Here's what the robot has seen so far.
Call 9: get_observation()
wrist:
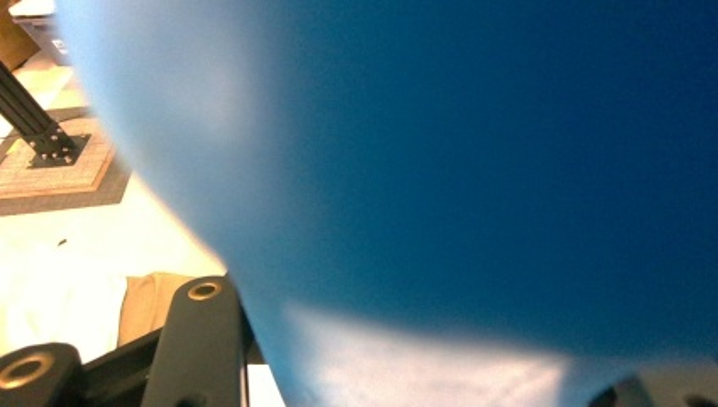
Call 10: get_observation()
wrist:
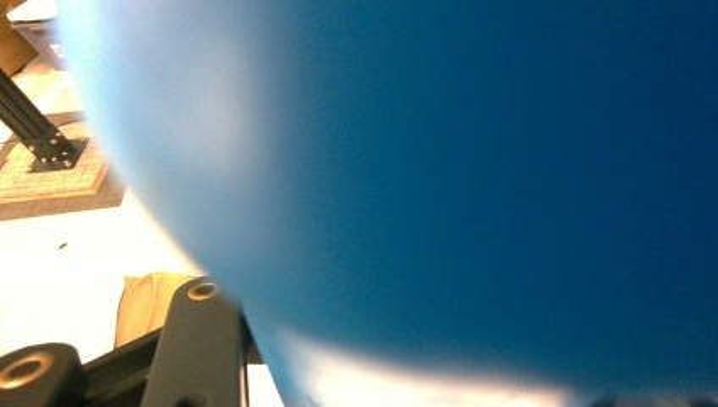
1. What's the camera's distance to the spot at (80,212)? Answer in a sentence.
In camera coordinates, the spot at (80,212) has a depth of 127 centimeters.
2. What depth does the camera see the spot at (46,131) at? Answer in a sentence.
Looking through the camera, the spot at (46,131) is about 134 centimeters away.
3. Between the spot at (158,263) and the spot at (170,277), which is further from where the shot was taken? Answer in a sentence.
In this photo, of the spot at (170,277) and the spot at (158,263), the more distant one is the spot at (158,263).
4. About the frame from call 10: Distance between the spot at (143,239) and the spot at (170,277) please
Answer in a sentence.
Taking depth into account, the spot at (143,239) and the spot at (170,277) are 87 centimeters apart.
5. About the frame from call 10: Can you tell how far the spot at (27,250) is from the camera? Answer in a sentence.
Along the camera's viewing axis, the spot at (27,250) is 117 centimeters out.
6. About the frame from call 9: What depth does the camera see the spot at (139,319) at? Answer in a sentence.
Seen from the camera, the spot at (139,319) lies at a depth of 41 centimeters.
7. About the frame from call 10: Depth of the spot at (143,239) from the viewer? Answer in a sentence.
The spot at (143,239) has a depth from the camera of 118 centimeters.
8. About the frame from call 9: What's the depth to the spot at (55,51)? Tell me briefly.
The depth of the spot at (55,51) is 191 centimeters.
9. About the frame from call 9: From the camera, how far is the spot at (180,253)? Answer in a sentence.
From the lens, the spot at (180,253) is about 113 centimeters away.
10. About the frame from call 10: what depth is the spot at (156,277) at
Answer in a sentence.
Looking through the camera, the spot at (156,277) is about 44 centimeters away.
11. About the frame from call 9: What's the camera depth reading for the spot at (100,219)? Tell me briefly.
The spot at (100,219) sits 124 centimeters from the camera.
